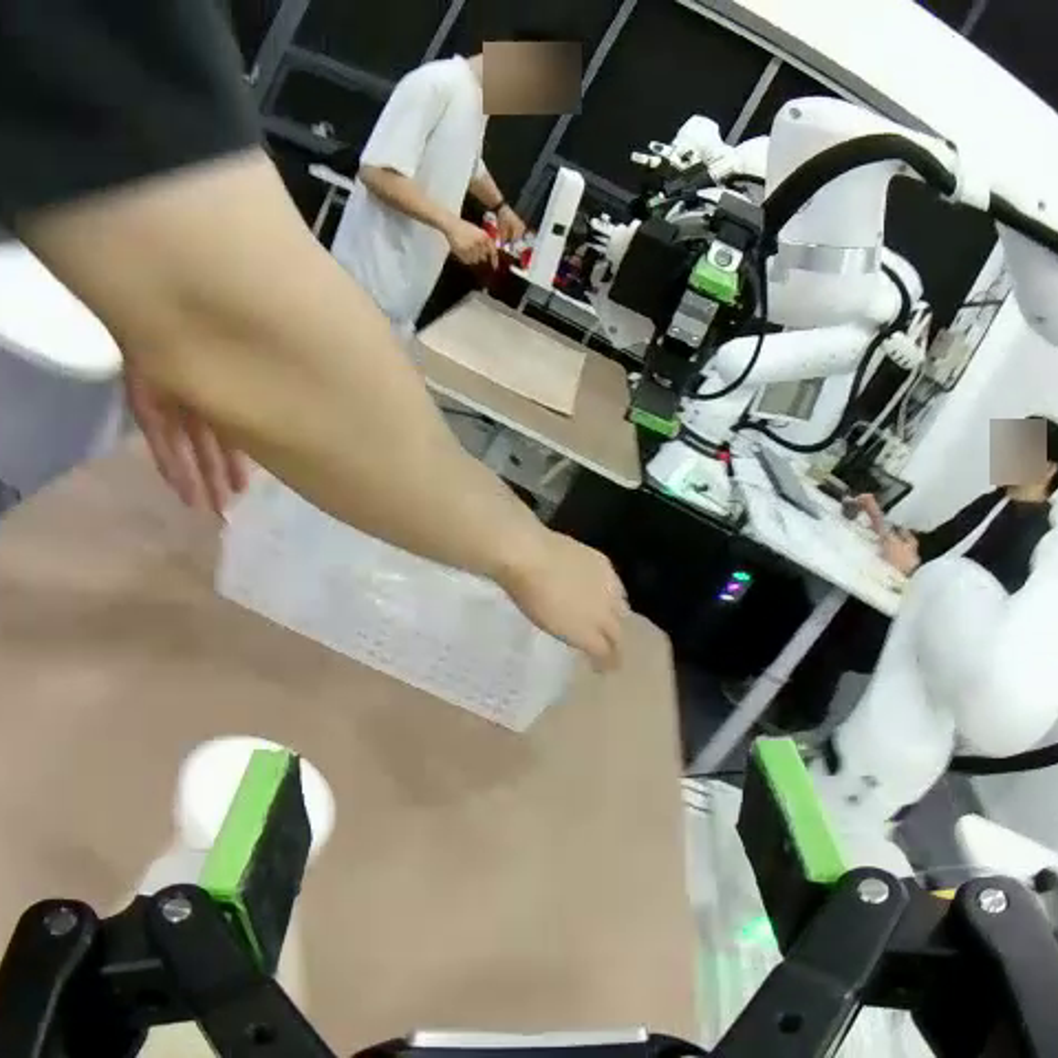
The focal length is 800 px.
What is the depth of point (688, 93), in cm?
403.4
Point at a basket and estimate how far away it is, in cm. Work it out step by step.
Location: (435, 627)
Edges: (228, 526), (564, 691)
Size in the image = sqrt((564 - 228)**2 + (691 - 526)**2) = 374 px
Actual size ~ 28.1 cm
Depth = focal length * actual size / size in the image = 800 * 28.1 / 374 = 60.1 cm
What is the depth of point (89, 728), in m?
0.424
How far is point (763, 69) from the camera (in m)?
3.907
